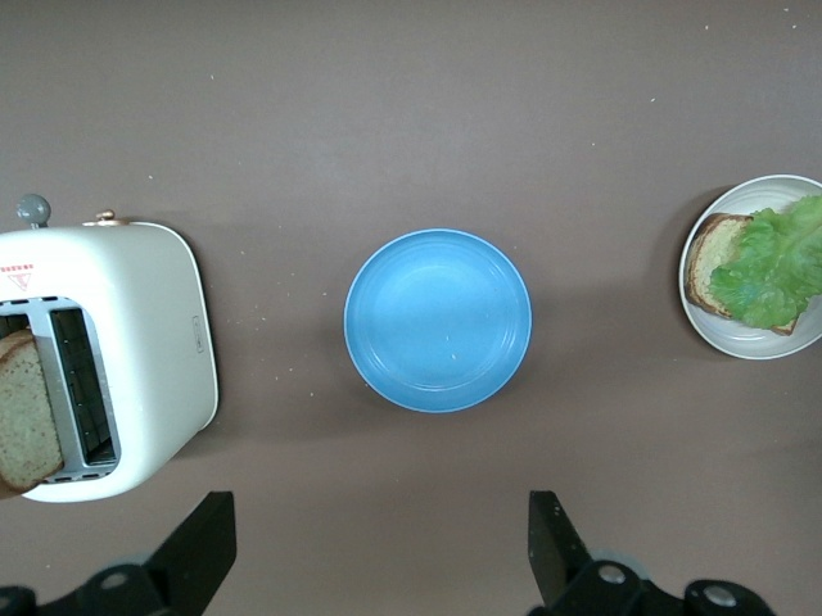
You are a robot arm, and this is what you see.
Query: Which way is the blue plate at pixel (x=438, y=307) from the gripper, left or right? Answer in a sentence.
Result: To bring the tool in line with the blue plate at pixel (x=438, y=307), nudge it right.
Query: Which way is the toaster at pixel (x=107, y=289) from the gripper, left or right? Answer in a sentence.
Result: To bring the tool in line with the toaster at pixel (x=107, y=289), nudge it left.
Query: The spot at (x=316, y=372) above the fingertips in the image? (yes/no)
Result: Yes.
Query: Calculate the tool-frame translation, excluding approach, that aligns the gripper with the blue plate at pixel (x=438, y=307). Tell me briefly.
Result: Go 3.5 cm to the right and 3.6 cm up.
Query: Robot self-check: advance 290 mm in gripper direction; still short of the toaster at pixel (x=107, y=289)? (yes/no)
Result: No.
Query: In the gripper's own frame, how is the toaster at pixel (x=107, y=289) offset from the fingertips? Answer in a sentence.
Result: You'd move 22.5 cm to the left, 6.2 cm up and 21.8 cm forward.
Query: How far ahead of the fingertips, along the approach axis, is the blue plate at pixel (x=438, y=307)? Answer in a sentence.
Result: In the pointing direction, the distance still to close between the jaws and the blue plate at pixel (x=438, y=307) is 38.0 cm.
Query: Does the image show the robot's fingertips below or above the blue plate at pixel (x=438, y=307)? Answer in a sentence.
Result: The robot's fingertips appear below the blue plate at pixel (x=438, y=307) in the image.
